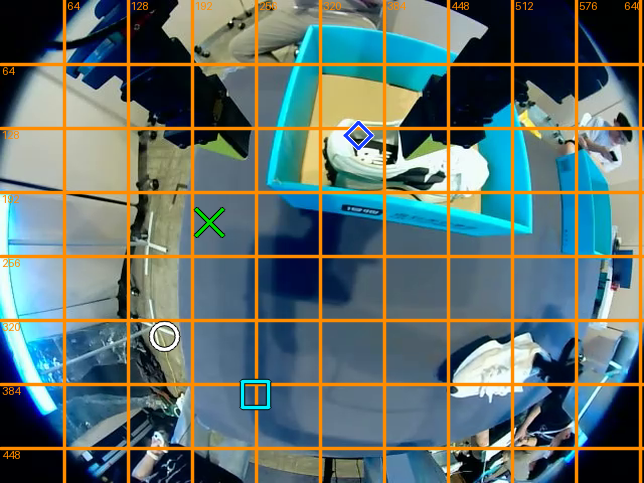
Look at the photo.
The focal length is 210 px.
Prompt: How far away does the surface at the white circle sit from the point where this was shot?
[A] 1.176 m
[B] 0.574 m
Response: [A]

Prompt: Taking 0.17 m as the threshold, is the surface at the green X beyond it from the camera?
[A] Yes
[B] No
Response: [A]

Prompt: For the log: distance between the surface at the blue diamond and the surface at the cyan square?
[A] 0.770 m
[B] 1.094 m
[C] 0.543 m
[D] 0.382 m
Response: [C]

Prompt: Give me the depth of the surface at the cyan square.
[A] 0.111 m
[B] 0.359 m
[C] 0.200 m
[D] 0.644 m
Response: [B]

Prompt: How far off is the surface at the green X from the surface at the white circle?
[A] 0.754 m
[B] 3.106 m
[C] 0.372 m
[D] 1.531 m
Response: [D]

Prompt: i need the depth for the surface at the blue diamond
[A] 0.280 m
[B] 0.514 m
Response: [A]

